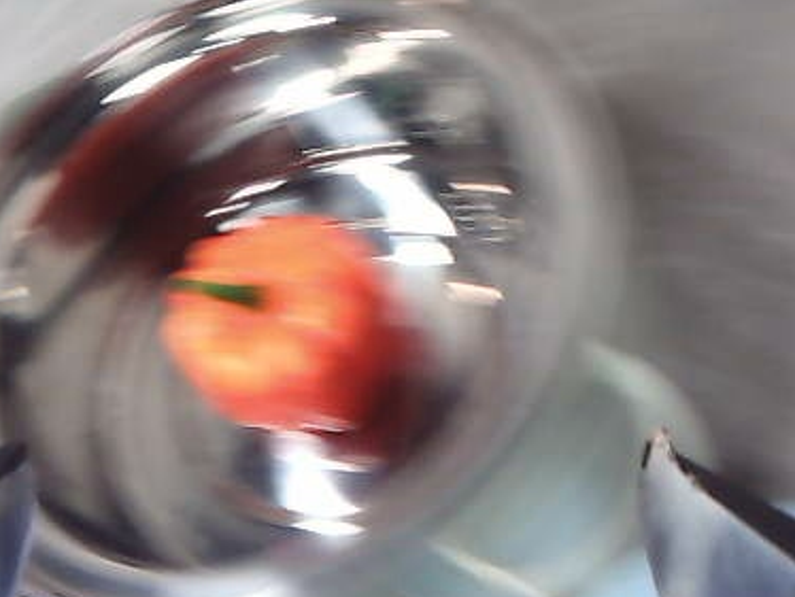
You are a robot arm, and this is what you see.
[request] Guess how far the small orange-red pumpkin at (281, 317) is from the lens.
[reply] I'd say 31.5 centimeters.
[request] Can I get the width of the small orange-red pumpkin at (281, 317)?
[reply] Somewhere near 8.4 centimeters.
